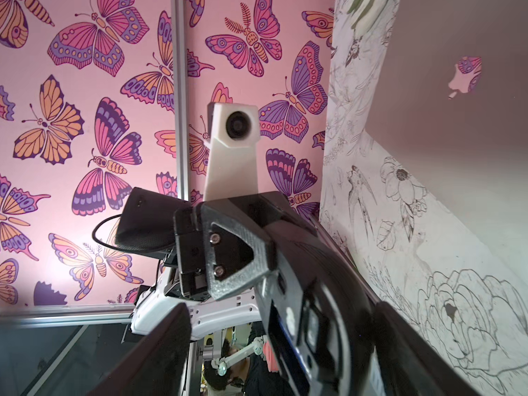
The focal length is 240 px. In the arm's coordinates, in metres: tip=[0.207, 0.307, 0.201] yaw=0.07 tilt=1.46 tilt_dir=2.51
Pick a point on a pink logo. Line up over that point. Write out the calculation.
Pink logo: at (468, 66)
Spot straight below the gripper: (291, 316)
Gap right in the picture ≈ -0.065 m (measured parallel to the ground, though from here the point appears right of the landing spot)
Gap up in the picture ≈ 0.179 m
Picture right, in the arm's axes = (cos(yaw), sin(yaw)) = (cos(0.07), sin(0.07)) = (0.998, 0.070)
Picture up, in the arm's axes = (-sin(yaw), cos(yaw)) = (-0.070, 0.998)
Move = gap right · picture right + gap up · picture up = -0.065 · (0.998, 0.070) + 0.179 · (-0.070, 0.998) = (-0.077, 0.174) m
Target = tip + move = (0.207, 0.307) + (-0.077, 0.174) = (0.130, 0.481) m
Distance to move = √((-0.077)² + 0.174²) = 0.190 m
Already lined up (within 0.02 m)? 0.190 ≥ 0.02, so no
